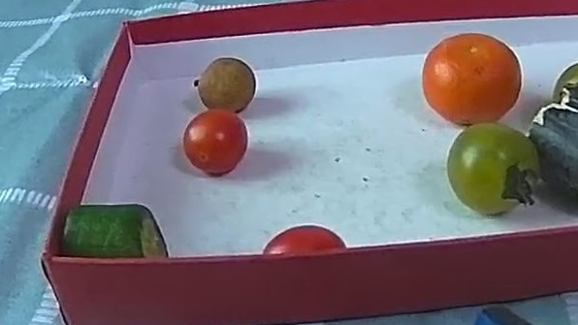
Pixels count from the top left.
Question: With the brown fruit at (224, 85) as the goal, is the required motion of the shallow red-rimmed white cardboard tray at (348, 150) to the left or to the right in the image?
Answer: left

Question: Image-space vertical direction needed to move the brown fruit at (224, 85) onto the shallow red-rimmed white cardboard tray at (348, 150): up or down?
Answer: down

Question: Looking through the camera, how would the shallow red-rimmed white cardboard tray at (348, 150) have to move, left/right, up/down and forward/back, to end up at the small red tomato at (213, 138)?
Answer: 5.6 centimeters to the left, 0.5 centimeters up, 1.2 centimeters back

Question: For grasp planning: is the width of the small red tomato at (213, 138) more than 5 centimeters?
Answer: nope

